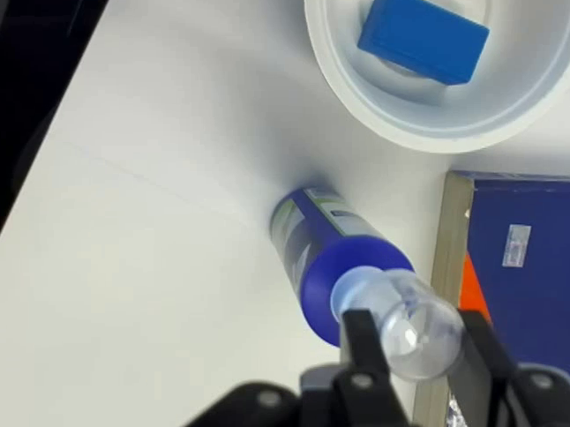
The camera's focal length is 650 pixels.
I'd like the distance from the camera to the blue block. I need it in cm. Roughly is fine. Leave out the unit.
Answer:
35
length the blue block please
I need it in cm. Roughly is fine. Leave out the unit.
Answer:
7
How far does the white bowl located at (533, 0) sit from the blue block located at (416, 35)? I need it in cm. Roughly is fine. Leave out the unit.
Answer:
8
